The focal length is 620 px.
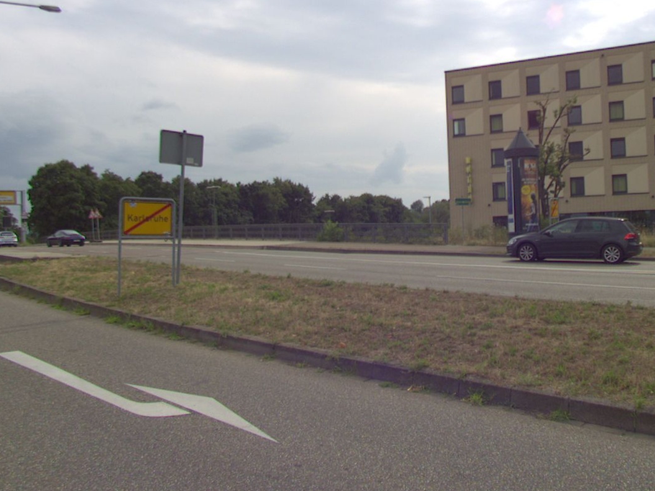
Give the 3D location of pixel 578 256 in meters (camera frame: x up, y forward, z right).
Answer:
(-0.35, 18.65, 7.83)

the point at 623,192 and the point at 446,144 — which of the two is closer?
the point at 623,192

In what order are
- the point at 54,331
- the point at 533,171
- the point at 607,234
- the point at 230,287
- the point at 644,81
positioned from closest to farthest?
the point at 54,331, the point at 230,287, the point at 607,234, the point at 533,171, the point at 644,81

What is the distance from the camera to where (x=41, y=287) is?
14.3 metres

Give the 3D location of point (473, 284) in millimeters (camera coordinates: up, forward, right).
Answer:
(-765, 12336, 2959)

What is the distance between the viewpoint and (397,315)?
26.1 feet

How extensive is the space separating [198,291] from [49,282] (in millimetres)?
5120

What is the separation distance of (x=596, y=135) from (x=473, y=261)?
30.7 m

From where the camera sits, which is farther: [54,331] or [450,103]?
[450,103]

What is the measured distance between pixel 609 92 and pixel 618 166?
220 inches

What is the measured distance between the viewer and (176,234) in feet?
38.8

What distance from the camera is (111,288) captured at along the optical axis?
12.7 m

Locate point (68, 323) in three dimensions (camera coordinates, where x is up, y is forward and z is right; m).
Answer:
(-1.16, 10.14, -4.00)

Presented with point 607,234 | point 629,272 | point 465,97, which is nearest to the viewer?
point 629,272

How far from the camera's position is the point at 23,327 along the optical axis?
983cm

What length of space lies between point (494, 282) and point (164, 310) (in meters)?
6.72

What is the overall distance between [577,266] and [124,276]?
1252 cm

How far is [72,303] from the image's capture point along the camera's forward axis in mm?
11542

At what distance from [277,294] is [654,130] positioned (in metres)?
43.2

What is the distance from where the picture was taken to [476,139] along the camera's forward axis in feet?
166

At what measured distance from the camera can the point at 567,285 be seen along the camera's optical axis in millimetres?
11801

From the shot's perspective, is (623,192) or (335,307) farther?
(623,192)

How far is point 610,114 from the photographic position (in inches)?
1797
